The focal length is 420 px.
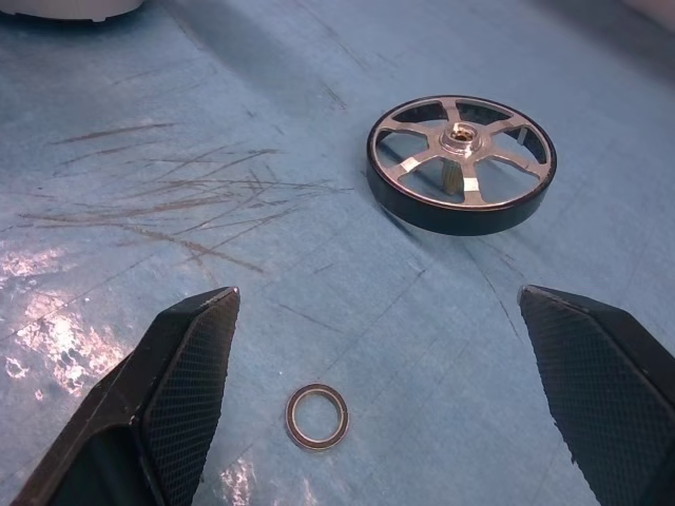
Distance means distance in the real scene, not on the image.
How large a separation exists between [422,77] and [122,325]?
0.756ft

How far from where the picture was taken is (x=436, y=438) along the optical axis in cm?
14.1

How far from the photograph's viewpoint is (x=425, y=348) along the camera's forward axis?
0.159 meters

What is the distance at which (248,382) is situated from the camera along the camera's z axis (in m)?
0.136

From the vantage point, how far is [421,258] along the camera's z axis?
184mm

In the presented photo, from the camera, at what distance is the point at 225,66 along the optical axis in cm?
22.4

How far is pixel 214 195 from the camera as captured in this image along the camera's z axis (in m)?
0.175

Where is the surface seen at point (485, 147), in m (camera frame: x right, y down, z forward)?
(0.070, -0.048, 0.188)

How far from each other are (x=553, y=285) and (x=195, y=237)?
16.2 cm

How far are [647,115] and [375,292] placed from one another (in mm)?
304

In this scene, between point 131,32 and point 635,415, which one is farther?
point 131,32

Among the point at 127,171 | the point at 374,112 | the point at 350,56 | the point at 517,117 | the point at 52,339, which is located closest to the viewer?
the point at 52,339

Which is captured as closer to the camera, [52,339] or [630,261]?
[52,339]

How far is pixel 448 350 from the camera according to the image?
6.35 inches

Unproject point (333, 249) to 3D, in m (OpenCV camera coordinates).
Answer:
(0.001, -0.002, 0.175)

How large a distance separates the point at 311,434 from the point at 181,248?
8.2 centimetres

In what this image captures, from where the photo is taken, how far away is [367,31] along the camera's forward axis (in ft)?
0.935
